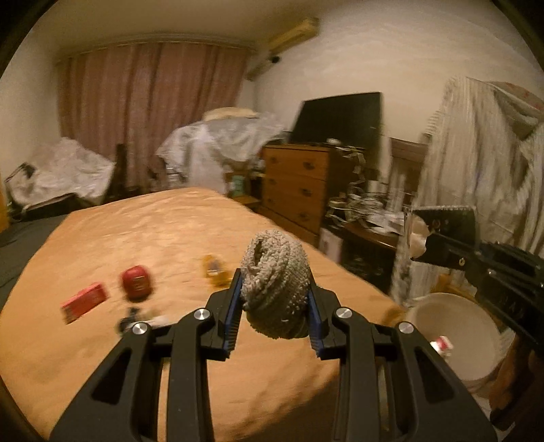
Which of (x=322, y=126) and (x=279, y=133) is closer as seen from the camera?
(x=322, y=126)

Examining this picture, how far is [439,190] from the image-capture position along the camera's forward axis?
63.4cm

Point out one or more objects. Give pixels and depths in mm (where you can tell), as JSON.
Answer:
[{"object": "grey knitted sock ball", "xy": [276, 279], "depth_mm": 87}, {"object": "white bin", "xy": [454, 339]}, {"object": "red can", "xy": [137, 282], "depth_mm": 344}, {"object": "black TV", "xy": [340, 116], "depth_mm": 1416}, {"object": "yellow wrapper", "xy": [214, 272], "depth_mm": 434}, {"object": "red box", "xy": [84, 302]}]

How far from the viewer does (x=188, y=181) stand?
1877mm

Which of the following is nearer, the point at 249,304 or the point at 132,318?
the point at 249,304

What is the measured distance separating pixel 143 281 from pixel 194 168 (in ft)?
5.53

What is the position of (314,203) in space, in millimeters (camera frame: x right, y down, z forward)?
(268, -147, 1380)

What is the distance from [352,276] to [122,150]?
243.6cm

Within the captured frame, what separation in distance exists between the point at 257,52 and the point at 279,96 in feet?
3.38

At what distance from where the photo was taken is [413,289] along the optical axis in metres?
0.70

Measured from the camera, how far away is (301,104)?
185.9 centimetres

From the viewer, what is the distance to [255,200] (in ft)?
6.66

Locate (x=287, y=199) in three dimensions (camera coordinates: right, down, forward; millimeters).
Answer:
(103, -208, 1639)

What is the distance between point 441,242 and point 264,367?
278mm

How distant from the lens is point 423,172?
28.72 inches

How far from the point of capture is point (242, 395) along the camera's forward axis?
21.0 centimetres

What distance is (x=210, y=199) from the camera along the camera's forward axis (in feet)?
3.58

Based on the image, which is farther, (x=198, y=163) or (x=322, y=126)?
(x=198, y=163)
